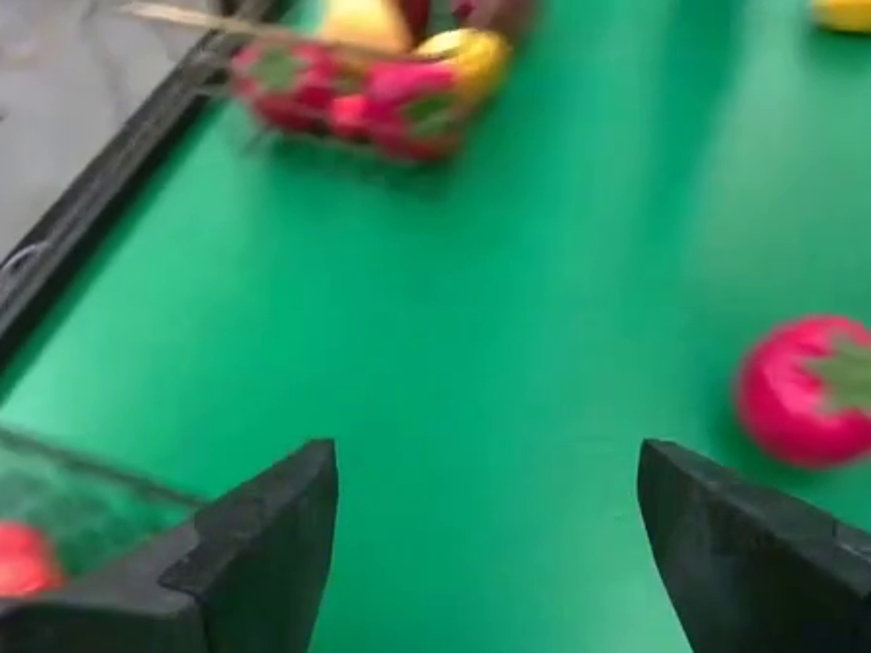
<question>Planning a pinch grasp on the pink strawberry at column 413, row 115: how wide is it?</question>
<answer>about 6.1cm</answer>
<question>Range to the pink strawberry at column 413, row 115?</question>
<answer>about 40.2cm</answer>
